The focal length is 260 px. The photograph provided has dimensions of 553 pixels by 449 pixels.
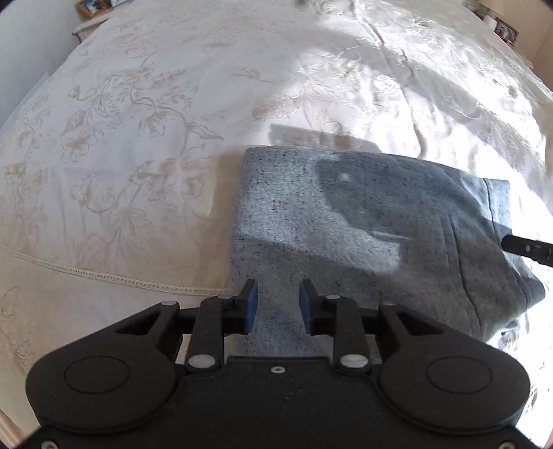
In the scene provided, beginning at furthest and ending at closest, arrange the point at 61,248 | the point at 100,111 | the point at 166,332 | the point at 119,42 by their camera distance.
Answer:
the point at 119,42 → the point at 100,111 → the point at 61,248 → the point at 166,332

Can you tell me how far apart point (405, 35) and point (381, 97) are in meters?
0.38

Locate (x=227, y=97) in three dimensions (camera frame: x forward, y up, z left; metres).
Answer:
(0.314, 0.174, 0.070)

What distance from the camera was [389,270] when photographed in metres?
0.19

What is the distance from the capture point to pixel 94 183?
25.9 centimetres

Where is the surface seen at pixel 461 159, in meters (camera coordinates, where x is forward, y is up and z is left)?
(0.296, 0.097, -0.262)

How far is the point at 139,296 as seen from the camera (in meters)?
0.21

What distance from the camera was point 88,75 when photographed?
1.175 feet

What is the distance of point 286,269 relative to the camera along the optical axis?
190 mm

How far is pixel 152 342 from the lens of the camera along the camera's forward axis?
2.49 inches

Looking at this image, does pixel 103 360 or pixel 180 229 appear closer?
pixel 103 360

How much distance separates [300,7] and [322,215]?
651mm

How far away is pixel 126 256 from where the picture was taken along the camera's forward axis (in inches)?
8.80

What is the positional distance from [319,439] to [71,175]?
386mm

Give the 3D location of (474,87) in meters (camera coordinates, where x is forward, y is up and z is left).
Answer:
(0.378, 0.300, -0.422)

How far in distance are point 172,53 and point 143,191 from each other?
1.030ft

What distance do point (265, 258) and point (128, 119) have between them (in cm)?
29.1

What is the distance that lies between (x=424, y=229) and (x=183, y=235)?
0.730 feet

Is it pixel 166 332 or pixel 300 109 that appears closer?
pixel 166 332

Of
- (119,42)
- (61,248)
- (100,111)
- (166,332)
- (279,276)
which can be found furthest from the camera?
(119,42)

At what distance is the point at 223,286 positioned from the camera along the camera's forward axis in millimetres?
219

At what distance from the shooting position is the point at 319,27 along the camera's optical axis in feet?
1.43

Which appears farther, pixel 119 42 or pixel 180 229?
pixel 119 42
